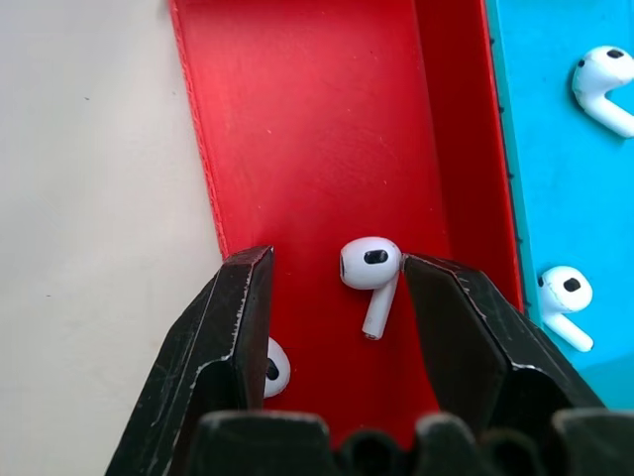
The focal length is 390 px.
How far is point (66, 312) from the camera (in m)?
0.108
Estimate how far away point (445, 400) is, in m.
0.080
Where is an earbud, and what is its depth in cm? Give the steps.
Pixel: (370, 260)
Edges: (370, 237), (370, 338)
Span in the image = 338 - 237 = 101 px
True span: about 2.8 cm
Depth = focal length * true span / span in the image = 390 * 2.8 / 101 = 10.8 cm
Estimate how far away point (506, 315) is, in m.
0.069
